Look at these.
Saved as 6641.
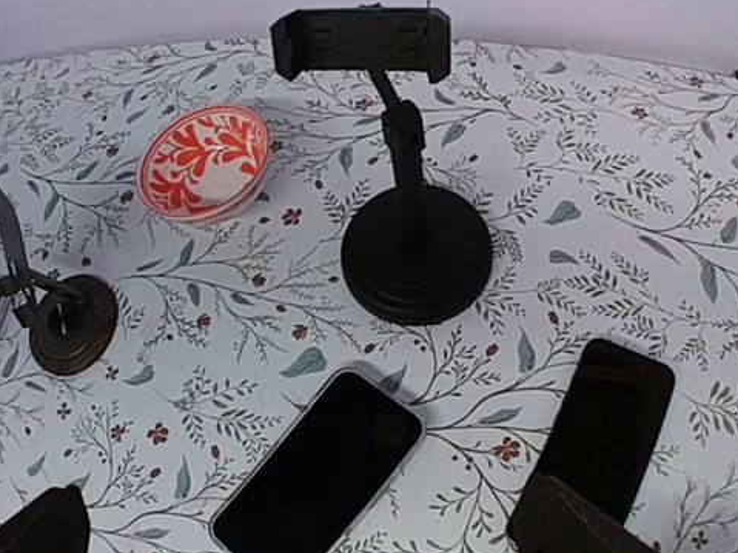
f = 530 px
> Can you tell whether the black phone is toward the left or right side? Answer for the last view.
right
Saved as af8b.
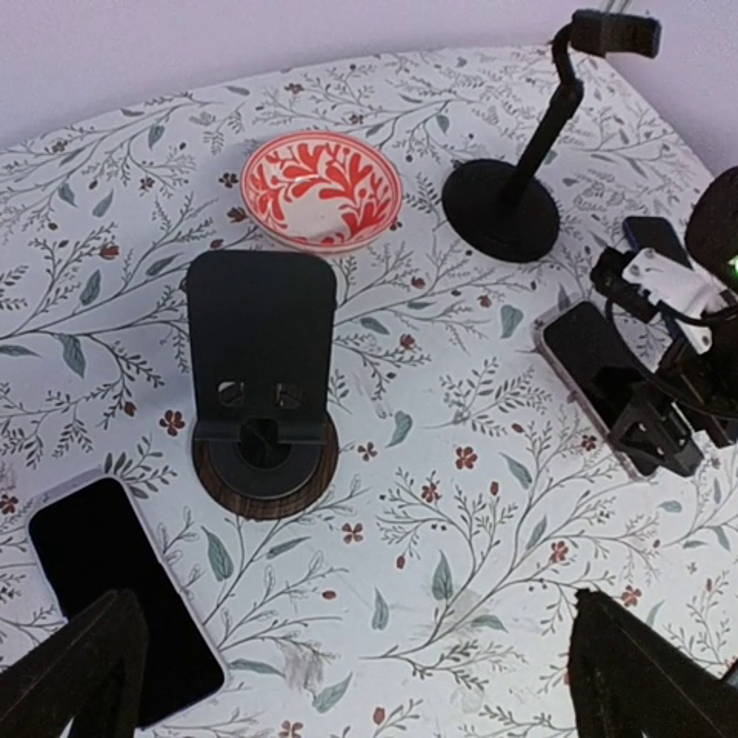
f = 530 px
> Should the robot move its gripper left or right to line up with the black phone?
right
